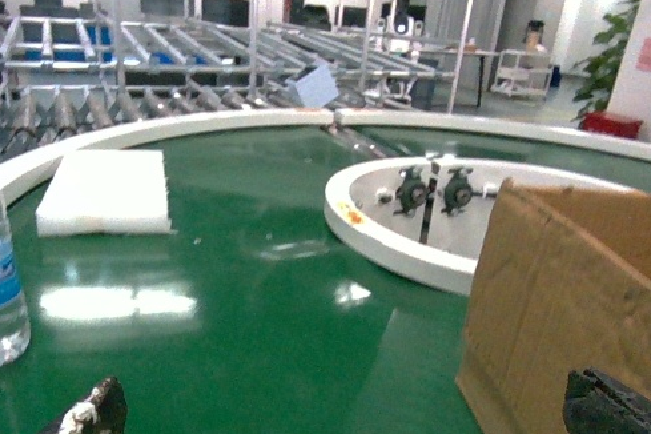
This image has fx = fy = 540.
Quick check: fingertips to the cardboard box at pixel [593, 278], along the approach axis, how far?
Answer:
around 185 mm
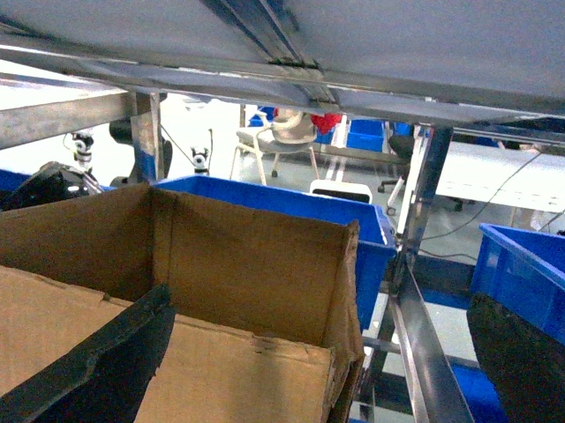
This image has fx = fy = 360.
Quick check: fingertips to the cardboard box at pixel [266, 347], along the approach axis, how far?
Answer:
around 50 mm
